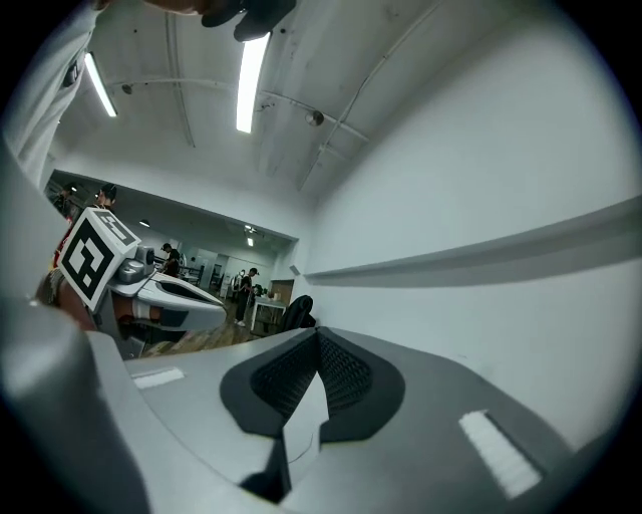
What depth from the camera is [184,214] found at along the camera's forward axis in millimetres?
4332

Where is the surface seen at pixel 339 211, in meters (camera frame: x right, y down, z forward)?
(0.235, -0.575, 1.959)

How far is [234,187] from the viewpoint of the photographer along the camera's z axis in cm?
255.8

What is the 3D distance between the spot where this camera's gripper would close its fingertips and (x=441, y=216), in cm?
90.0

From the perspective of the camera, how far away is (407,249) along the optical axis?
2.781ft

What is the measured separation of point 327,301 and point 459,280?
156.7 centimetres

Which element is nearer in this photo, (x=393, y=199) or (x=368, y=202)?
(x=393, y=199)

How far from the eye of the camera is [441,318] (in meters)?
0.661

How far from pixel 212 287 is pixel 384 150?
6155 millimetres

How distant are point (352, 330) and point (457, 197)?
1.333 m

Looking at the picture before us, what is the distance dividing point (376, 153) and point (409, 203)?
93.7 centimetres

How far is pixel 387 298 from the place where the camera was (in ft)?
3.538

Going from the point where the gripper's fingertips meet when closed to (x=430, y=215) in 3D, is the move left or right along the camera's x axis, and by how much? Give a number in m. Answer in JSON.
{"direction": "right", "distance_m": 0.633}

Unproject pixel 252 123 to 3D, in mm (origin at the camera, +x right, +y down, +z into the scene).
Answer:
(-850, -1588, 1389)

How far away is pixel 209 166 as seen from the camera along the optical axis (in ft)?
7.741

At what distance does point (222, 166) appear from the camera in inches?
97.56

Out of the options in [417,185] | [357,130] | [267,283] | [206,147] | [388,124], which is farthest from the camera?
[267,283]

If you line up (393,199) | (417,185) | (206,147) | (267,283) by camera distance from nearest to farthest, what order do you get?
(417,185), (393,199), (206,147), (267,283)

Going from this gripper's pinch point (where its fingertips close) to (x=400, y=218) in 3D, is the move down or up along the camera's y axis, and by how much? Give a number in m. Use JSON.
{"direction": "up", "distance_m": 0.302}

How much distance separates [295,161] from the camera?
245.6 cm

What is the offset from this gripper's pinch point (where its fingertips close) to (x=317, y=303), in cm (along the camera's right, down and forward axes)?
(-6.3, 70.6, 212.3)

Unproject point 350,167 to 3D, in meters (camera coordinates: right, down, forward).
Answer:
(0.417, -1.271, 1.993)

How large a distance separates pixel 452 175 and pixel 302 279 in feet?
8.629

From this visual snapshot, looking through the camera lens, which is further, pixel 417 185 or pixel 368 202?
pixel 368 202

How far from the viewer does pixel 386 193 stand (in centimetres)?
115.5

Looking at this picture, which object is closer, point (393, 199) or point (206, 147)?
point (393, 199)

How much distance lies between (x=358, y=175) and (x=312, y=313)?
2.097m
